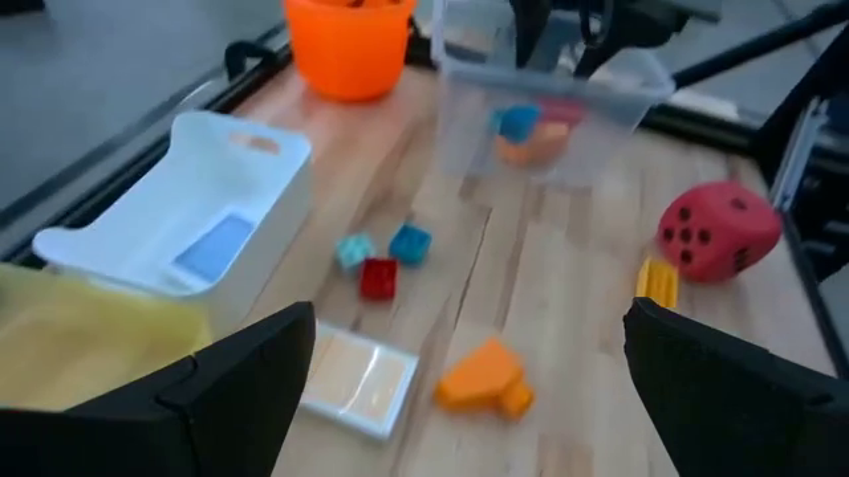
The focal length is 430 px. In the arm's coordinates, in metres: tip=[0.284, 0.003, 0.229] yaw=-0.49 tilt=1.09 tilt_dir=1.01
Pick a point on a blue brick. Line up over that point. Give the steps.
Blue brick: pixel (411, 240)
Where the gripper would land: below the picture
Offset right in the picture ≈ 0.003 m
Offset up in the picture ≈ 0.227 m
Picture right, in the arm's axes = (cos(yaw), sin(yaw)) = (cos(-0.49), sin(-0.49)) = (0.882, -0.471)
Picture up, in the arm's axes = (-sin(yaw), cos(yaw)) = (0.471, 0.882)
Move = offset right * picture right + offset up * picture up = 0.003 * (0.882, -0.471) + 0.227 * (0.471, 0.882) = (0.110, 0.199) m
Goal = tip + move = (0.284, 0.003) + (0.110, 0.199) = (0.394, 0.202) m
Distance to move = sqrt(0.110^2 + 0.199^2) = 0.227 m
Lined up before moving (within 0.02 m)? 0.227 >= 0.02, so no
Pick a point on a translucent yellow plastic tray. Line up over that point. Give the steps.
Translucent yellow plastic tray: pixel (89, 337)
Where the gripper would land: below the picture
Offset right in the picture ≈ -0.249 m
Offset up in the picture ≈ 0.112 m
Picture right, in the arm's axes = (cos(yaw), sin(yaw)) = (cos(-0.49), sin(-0.49)) = (0.882, -0.471)
Picture up, in the arm's axes = (-sin(yaw), cos(yaw)) = (0.471, 0.882)
Move = offset right * picture right + offset up * picture up = -0.249 * (0.882, -0.471) + 0.112 * (0.471, 0.882) = (-0.167, 0.216) m
Goal = tip + move = (0.284, 0.003) + (-0.167, 0.216) = (0.117, 0.219) m
Distance to move = sqrt((-0.167)^2 + 0.216^2) = 0.273 m
Lined up before moving (within 0.02 m)? 0.273 >= 0.02, so no
